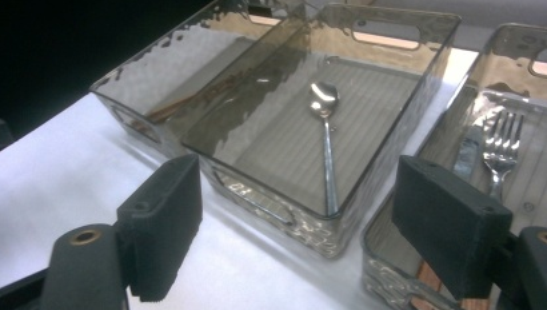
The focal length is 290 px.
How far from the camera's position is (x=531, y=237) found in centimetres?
6.2

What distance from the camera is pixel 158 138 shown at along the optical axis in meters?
0.31

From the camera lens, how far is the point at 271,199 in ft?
0.69

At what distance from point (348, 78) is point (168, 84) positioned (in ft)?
0.86

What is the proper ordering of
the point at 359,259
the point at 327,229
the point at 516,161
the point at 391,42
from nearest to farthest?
the point at 327,229 → the point at 359,259 → the point at 516,161 → the point at 391,42

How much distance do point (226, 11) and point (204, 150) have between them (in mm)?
298

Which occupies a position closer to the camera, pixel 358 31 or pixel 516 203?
pixel 516 203

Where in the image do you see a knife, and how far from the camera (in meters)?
(470, 151), 0.273 meters

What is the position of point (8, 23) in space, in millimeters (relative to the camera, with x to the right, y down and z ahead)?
(-392, -195, 422)

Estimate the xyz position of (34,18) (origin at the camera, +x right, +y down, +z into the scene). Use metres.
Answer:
(-0.368, -0.211, 0.437)

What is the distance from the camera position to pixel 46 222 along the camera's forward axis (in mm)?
327

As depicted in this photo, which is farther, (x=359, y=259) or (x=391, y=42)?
(x=391, y=42)

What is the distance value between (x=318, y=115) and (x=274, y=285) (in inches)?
7.63

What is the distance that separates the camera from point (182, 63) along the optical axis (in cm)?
44.0

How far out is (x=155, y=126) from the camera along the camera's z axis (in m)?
0.28

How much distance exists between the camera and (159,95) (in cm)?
42.9

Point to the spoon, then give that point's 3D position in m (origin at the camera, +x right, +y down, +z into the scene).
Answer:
(326, 126), at (0.060, -0.033, 0.329)

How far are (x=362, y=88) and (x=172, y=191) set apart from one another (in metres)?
0.33

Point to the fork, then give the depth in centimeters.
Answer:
[500, 147], 27.0 centimeters

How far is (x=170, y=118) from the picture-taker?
0.916 ft
